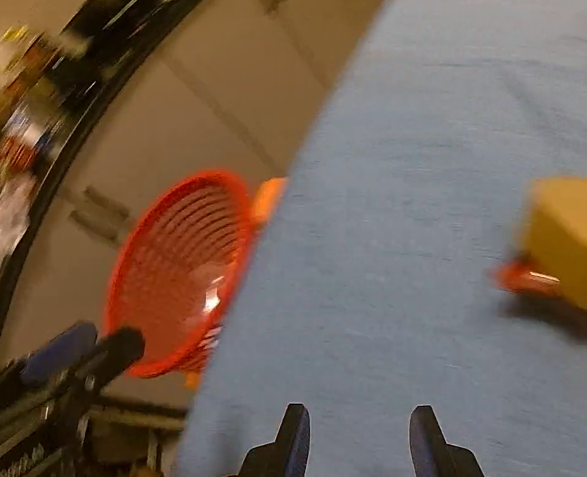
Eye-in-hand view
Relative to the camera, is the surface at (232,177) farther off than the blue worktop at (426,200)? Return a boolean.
True

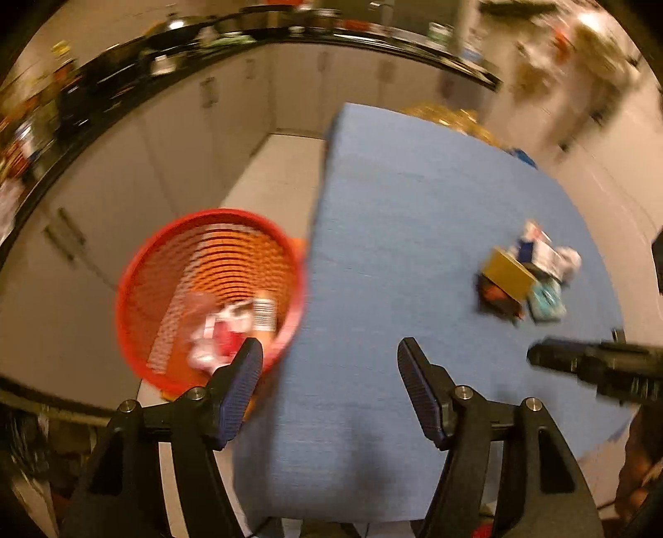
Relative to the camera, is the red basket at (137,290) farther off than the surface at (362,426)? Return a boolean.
True

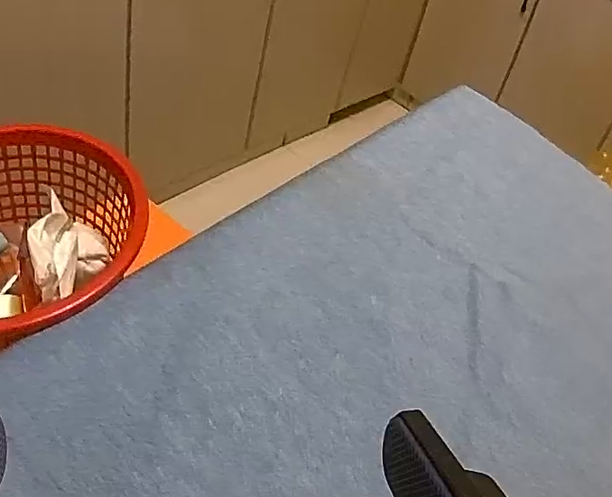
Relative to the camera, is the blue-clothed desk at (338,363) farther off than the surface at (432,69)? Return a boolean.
False

